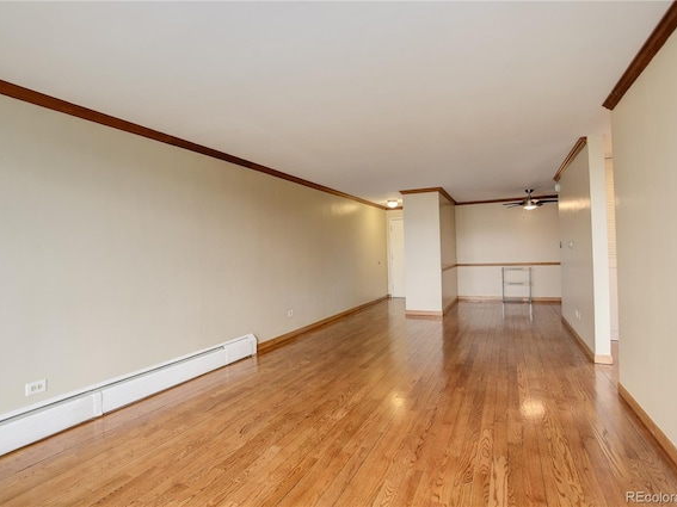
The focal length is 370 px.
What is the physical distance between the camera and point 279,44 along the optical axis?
2.05 m

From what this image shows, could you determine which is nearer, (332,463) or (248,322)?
(332,463)

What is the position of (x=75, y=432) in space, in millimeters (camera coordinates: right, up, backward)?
(-1872, -1274, -2576)

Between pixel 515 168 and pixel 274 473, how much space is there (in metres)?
5.14

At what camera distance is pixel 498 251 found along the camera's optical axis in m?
9.05

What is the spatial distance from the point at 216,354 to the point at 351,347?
1.73 meters

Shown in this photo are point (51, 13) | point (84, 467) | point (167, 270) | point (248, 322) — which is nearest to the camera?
point (51, 13)

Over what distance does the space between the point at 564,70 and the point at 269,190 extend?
3508mm

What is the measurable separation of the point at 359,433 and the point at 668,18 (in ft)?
9.47

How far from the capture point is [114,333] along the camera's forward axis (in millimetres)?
2957

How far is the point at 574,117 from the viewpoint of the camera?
3.42 metres

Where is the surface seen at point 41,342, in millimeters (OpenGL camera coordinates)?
(-2049, -616, -2481)

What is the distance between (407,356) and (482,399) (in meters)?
1.36

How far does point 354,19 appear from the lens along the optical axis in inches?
73.3

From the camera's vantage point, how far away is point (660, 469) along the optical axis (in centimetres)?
209

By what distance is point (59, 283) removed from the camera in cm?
260

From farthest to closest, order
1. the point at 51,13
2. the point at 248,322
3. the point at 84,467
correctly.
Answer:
the point at 248,322 → the point at 84,467 → the point at 51,13

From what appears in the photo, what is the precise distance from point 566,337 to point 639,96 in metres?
3.57

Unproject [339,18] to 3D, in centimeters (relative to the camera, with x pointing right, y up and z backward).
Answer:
(0, 116, -185)

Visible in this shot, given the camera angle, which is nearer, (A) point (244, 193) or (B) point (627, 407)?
(B) point (627, 407)

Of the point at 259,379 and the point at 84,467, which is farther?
the point at 259,379

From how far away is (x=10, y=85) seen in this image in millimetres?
2343

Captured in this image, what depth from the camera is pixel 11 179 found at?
7.76 feet
